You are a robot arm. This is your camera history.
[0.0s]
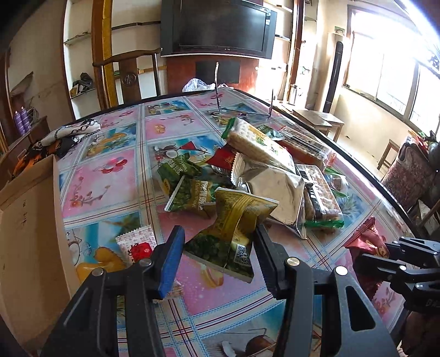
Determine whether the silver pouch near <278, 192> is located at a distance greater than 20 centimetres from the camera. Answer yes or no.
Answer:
No
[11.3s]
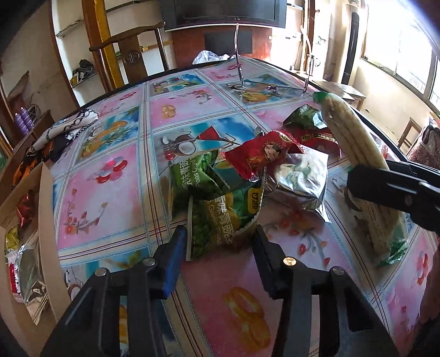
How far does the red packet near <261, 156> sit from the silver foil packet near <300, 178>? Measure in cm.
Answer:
Approximately 3.8 centimetres
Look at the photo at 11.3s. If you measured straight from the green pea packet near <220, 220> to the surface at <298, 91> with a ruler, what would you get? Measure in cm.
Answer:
Approximately 30.2 centimetres
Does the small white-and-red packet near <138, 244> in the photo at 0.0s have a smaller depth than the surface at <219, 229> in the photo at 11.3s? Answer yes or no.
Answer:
No
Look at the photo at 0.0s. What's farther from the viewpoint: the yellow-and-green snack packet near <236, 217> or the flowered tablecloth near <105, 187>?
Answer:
The flowered tablecloth
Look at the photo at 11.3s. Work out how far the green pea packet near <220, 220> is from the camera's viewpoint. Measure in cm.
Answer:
Approximately 10.7 centimetres
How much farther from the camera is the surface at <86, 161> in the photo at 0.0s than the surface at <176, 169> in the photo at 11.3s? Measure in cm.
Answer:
11.1 centimetres
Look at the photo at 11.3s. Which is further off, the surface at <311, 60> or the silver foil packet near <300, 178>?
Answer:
The surface at <311, 60>
